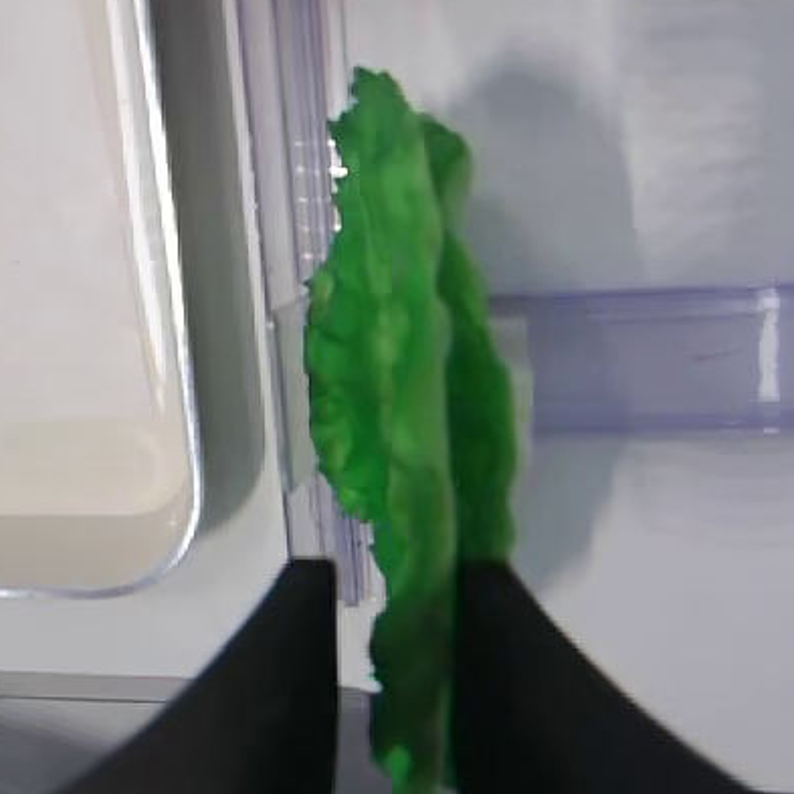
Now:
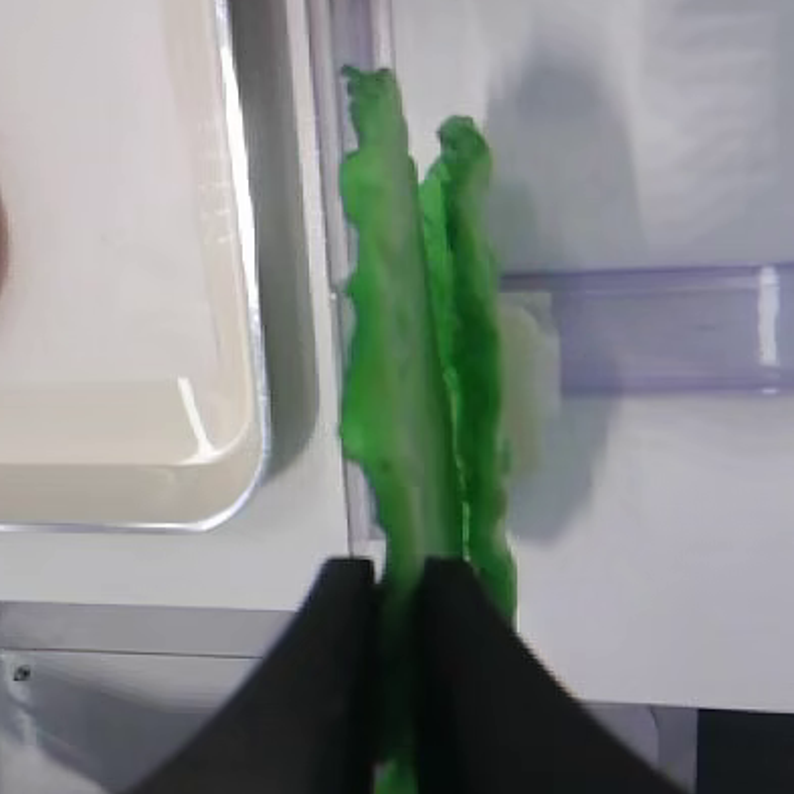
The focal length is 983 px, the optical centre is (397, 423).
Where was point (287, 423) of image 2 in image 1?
[227, 467]
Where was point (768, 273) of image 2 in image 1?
[770, 296]
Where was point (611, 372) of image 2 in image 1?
[597, 409]
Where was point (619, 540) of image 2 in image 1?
[609, 599]
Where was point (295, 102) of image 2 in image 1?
[232, 103]
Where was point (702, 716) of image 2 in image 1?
hidden
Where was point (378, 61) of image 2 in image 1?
[329, 58]
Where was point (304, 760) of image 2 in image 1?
on the gripper
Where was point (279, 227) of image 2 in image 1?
[217, 246]
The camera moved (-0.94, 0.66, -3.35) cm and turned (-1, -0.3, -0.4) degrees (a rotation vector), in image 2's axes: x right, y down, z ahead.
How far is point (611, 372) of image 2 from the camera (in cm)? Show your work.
In image 1: (597, 409)
Lens distortion: small
Corrected for the turn = (597, 409) rotated by (1, 0.3, 0.4) degrees = (603, 393)
Parallax in y = 393 - 372 = 21 px
Pixels from centre = 393 - 423 = -30 px
Depth = (focal length × move down - pixels from centre × move ahead) / parallax = (983 × 0.66 - (-30) × (-3.35)) / 21 = (648.78 - 100.5) / 21 = 548.28 / 21 = 26.1 cm
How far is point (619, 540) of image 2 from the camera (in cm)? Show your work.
In image 1: (609, 599)
Lens distortion: small
Corrected for the turn = (609, 599) rotated by (1, 0.3, 0.4) degrees = (613, 583)
Parallax in y = 583 - 540 = 43 px
Pixels from centre = 583 - 423 = 160 px
Depth = (focal length × move down - pixels from centre × move ahead) / parallax = (983 × 0.66 - 160 × (-3.35)) / 43 = (648.78 - (-536)) / 43 = 1184.78 / 43 = 27.6 cm
